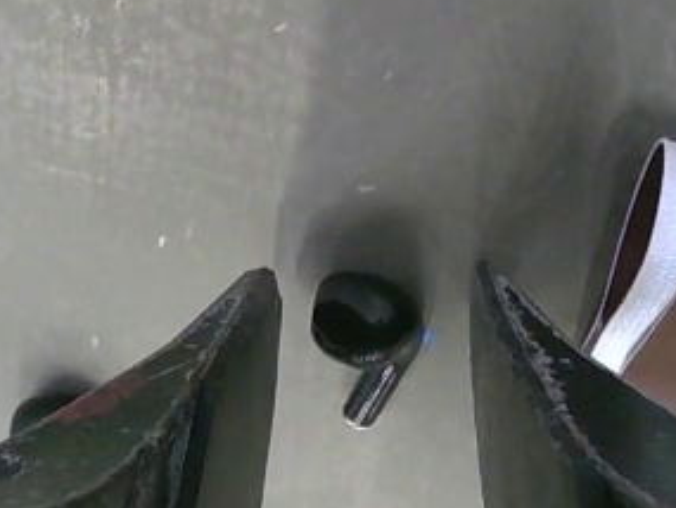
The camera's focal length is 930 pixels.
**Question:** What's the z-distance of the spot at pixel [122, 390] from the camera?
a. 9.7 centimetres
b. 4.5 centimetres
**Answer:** a. 9.7 centimetres

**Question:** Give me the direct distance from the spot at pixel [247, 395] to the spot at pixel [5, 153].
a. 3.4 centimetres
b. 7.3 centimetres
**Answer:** b. 7.3 centimetres

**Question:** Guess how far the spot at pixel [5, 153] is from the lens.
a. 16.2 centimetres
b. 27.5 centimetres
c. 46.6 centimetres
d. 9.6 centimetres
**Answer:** a. 16.2 centimetres

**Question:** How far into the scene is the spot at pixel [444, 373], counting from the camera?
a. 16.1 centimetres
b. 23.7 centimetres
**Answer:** a. 16.1 centimetres

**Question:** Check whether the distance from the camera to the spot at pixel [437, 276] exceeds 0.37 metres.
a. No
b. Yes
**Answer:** a. No

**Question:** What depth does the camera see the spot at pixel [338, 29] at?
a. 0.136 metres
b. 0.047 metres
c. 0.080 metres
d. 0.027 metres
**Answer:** a. 0.136 metres

